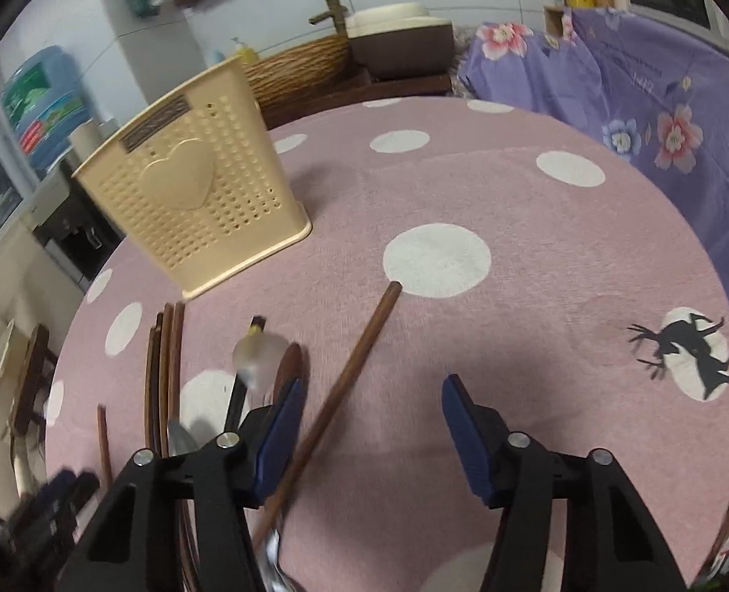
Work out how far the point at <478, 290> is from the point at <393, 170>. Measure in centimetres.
16.6 centimetres
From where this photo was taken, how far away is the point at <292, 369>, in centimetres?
16.0 centimetres
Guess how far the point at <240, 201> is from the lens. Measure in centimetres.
20.4 centimetres
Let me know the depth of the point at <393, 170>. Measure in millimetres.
280 millimetres
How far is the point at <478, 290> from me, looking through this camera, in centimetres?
17.2 centimetres
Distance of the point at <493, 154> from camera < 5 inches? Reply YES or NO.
NO
